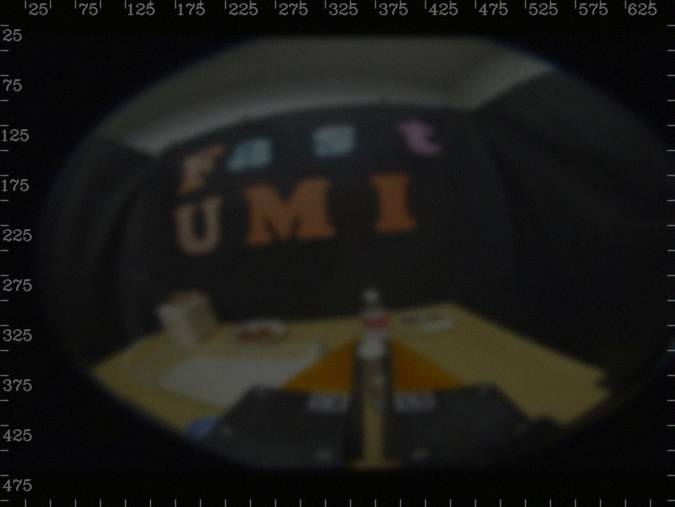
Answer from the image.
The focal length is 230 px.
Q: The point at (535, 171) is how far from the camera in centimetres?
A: 55.6cm.
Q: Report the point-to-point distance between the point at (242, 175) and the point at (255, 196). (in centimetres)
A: 13.0cm.
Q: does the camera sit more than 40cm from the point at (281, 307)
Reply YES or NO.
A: YES.
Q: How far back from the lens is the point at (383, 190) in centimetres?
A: 79.0cm.
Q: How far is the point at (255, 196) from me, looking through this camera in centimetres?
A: 81.9cm.
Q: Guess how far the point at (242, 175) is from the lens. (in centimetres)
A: 82.7cm.
